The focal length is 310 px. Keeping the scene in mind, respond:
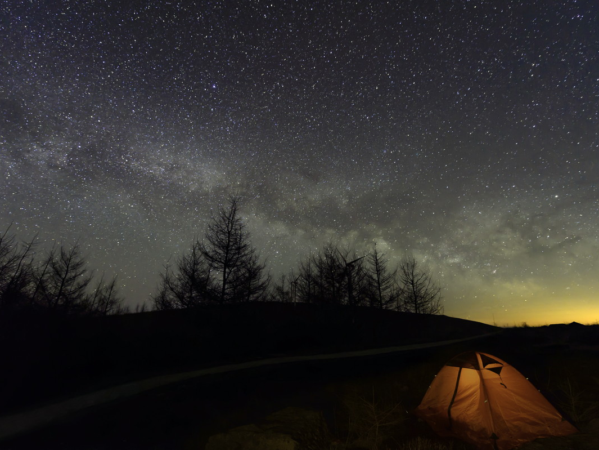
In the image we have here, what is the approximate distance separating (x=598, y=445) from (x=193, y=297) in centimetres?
2461

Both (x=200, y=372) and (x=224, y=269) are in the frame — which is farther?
(x=224, y=269)

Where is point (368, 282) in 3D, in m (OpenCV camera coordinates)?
(8.37, 7.18, 37.78)

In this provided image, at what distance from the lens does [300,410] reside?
10.2 meters

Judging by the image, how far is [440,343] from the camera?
29117 mm

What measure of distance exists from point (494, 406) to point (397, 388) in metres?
5.35

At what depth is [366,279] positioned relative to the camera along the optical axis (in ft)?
126

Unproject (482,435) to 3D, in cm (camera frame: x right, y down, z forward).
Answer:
(520, 599, 863)

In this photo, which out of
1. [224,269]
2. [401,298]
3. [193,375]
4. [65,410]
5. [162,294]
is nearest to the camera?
[65,410]

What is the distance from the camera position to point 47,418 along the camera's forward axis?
901cm

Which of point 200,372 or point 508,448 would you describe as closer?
point 508,448

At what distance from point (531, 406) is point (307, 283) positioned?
3034 centimetres

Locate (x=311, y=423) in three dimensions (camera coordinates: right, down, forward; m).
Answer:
(0.36, 5.87, 9.19)

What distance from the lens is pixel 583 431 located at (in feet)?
26.6

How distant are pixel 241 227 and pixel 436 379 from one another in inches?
799

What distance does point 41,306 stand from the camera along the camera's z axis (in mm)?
22563

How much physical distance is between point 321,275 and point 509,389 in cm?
2776

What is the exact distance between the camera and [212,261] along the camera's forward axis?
26.3 metres

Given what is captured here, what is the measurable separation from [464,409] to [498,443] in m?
1.16

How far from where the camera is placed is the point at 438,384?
1045cm

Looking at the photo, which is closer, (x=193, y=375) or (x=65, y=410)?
(x=65, y=410)

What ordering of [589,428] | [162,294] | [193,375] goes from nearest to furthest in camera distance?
[589,428], [193,375], [162,294]

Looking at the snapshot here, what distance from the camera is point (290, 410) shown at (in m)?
10.2
